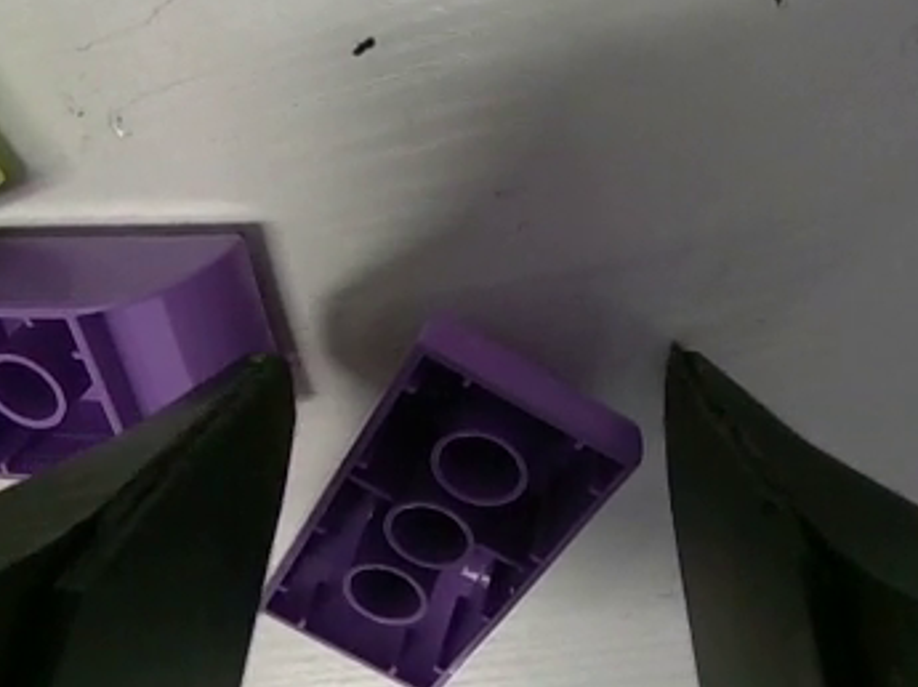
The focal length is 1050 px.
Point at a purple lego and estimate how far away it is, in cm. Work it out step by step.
Position in the image: (482, 464)
Edges: (349, 456), (541, 571)
Apparent size = sqrt((541 - 349)**2 + (571 - 456)**2) = 224 px
Real size ~ 3.1 cm
Distance = focal length * real size / apparent size = 1050 * 3.1 / 224 = 14.5 cm
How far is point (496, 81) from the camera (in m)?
0.131
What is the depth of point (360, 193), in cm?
14.4
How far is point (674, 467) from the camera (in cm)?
13.9
